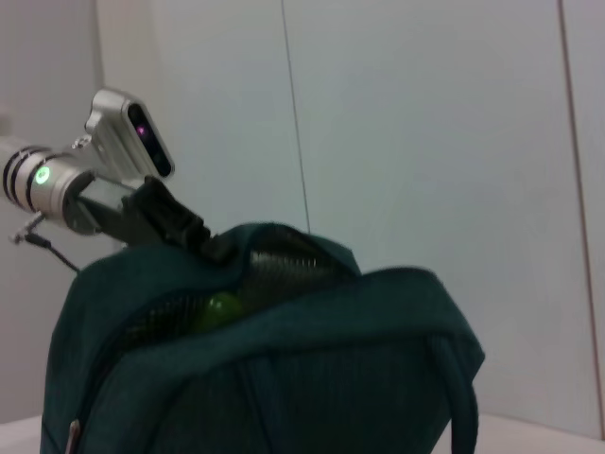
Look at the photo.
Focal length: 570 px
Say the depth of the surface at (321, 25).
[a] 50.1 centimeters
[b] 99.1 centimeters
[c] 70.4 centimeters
c
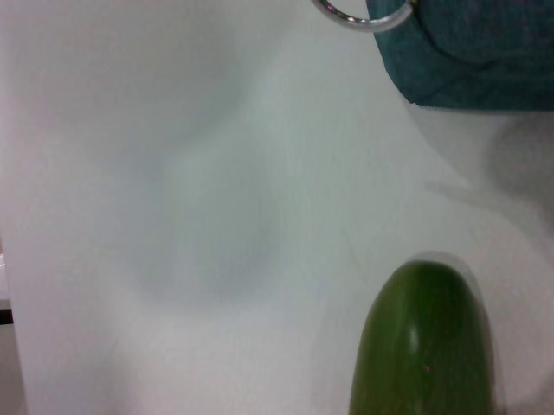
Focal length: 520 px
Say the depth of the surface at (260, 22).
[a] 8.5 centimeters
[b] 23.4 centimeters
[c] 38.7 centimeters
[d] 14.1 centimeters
b
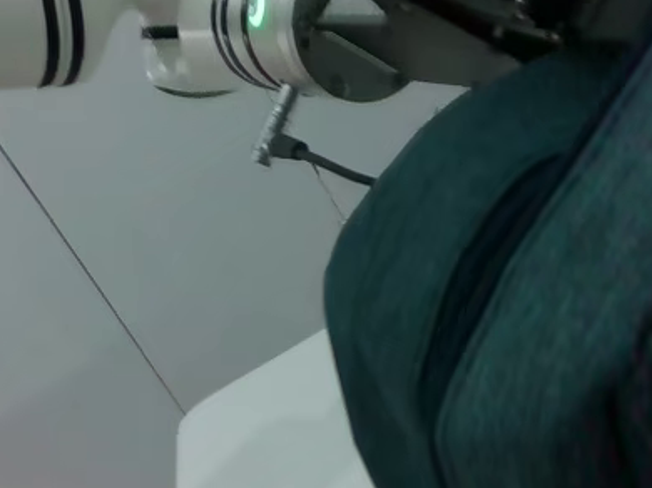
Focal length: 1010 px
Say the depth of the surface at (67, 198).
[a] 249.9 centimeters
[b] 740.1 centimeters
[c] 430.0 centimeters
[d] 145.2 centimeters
d
